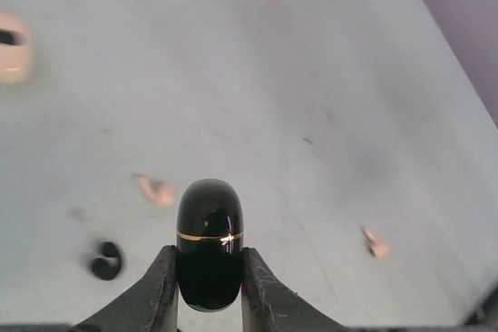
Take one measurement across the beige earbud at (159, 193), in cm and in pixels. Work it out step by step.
Actual size ≈ 3.1 cm
Endpoints: (137, 182), (173, 200)
Size in the image = √((173 - 137)² + (200 - 182)²) = 40 px
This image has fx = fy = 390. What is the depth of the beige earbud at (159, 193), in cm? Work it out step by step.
Distance from the camera = focal length × actual size / size in the image = 390 × 3.1 / 40 = 30.2 cm
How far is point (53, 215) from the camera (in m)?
0.269
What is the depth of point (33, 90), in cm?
28.8
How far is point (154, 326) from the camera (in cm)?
8.0
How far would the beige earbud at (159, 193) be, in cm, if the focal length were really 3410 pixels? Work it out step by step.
Distance from the camera = focal length × actual size / size in the image = 3410 × 3.1 / 40 = 264.3 cm
